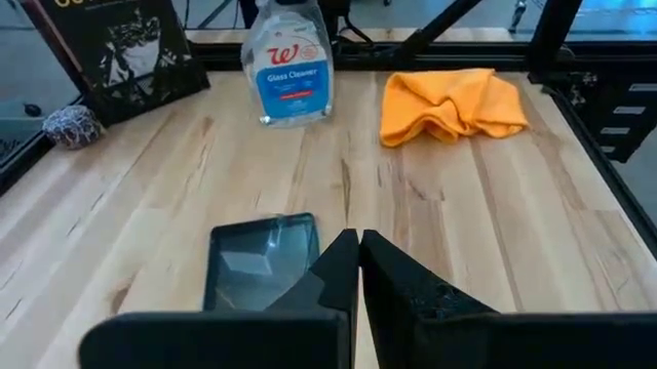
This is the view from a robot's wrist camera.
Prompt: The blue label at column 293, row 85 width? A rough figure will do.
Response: 9 cm

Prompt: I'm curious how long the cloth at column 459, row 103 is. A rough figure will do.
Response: 19 cm

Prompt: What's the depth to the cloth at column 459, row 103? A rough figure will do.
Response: 44 cm

